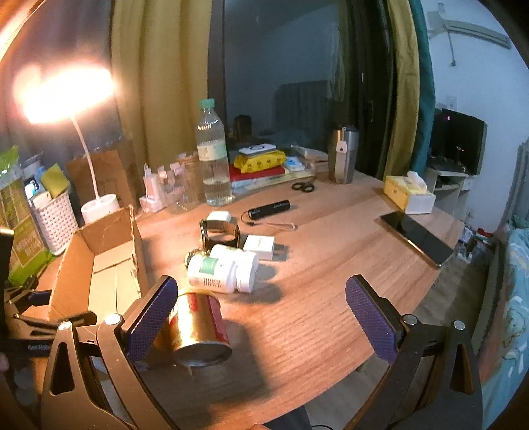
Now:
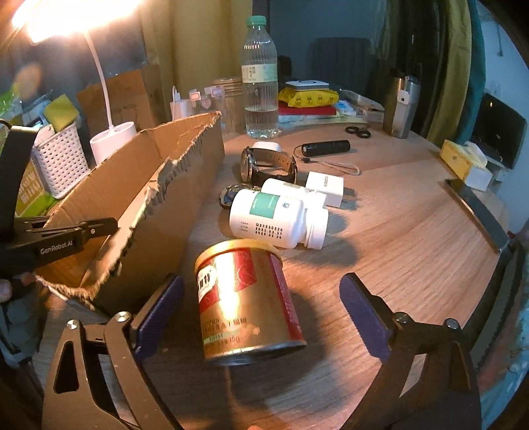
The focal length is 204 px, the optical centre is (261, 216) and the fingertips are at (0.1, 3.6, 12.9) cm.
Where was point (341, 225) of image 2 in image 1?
[271, 273]
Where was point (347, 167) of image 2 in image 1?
[284, 224]
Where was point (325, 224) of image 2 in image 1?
[248, 275]
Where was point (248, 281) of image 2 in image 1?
[193, 310]
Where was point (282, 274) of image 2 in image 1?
[218, 308]
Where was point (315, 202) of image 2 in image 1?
[245, 261]
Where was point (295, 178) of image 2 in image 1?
[238, 241]
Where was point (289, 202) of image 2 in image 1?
[224, 263]
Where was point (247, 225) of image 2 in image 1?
[198, 279]
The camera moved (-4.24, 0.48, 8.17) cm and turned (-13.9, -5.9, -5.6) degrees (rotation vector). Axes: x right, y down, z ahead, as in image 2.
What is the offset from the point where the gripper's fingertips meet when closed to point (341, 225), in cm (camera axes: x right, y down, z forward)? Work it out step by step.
In image 1: (271, 273)
Lens distortion: too large to triangulate
Estimated depth ≈ 19.4 cm
Right of the camera ≈ 8.0 cm
Down from the camera ≈ 0.9 cm
Offset = (right, down, depth) − fingertips = (8.0, 0.9, 19.4) − (0.1, 3.6, 12.9) = (7.9, -2.7, 6.5) cm
Would the fingertips close on that exact spot? no
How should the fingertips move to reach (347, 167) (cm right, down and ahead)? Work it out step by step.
In image 1: (284, 224)
Lens distortion: too large to triangulate
Estimated depth ≈ 27.7 cm
Right of the camera ≈ 12.7 cm
Down from the camera ≈ -7.2 cm
Offset = (right, down, depth) − fingertips = (12.7, -7.2, 27.7) − (0.1, 3.6, 12.9) = (12.6, -10.8, 14.8) cm
Would the fingertips close on that exact spot? no
